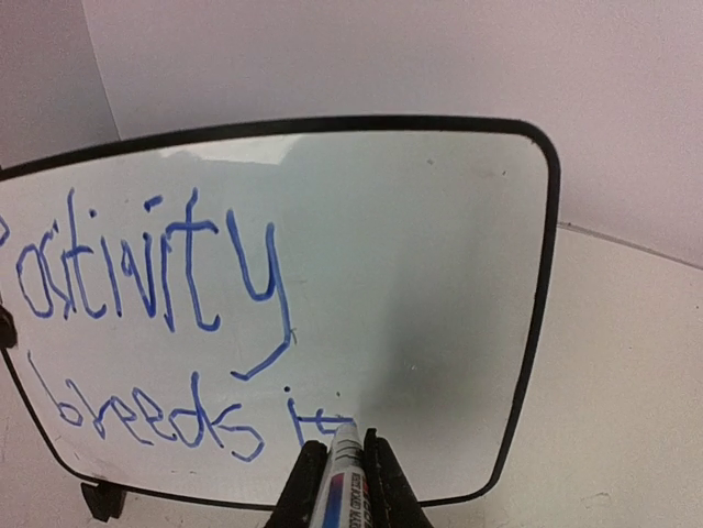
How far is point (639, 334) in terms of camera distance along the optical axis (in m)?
0.297

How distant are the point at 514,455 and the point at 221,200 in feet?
0.839

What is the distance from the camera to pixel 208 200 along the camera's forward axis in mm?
145

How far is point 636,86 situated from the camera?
11.48 inches

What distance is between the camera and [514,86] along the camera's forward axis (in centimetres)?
36.2

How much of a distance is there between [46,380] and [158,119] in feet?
1.925

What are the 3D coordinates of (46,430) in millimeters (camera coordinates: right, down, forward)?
(-217, 119, 200)

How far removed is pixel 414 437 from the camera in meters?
0.183

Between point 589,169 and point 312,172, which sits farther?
point 589,169

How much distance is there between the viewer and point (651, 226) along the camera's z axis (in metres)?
0.386

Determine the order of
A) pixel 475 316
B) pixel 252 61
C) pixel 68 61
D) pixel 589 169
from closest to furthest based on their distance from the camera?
pixel 475 316, pixel 589 169, pixel 252 61, pixel 68 61

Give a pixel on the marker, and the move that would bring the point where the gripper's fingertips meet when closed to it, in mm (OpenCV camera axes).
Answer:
[346,473], offset (-2, -7, -21)

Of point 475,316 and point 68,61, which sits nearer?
point 475,316

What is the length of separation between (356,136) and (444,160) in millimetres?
34

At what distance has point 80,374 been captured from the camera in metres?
0.179

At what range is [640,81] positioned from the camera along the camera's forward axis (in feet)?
0.937

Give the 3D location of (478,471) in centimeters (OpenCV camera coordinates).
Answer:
(7.9, 12.0, 19.2)

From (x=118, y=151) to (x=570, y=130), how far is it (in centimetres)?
43.9
